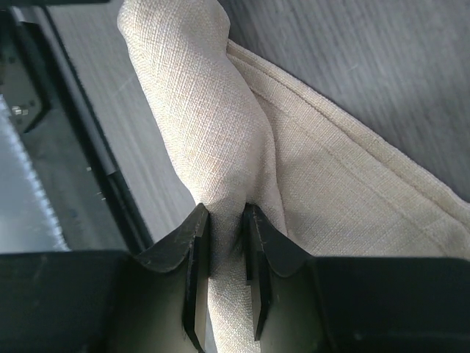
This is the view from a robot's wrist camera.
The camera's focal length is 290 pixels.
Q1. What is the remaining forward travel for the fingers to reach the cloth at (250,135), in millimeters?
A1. 11 mm

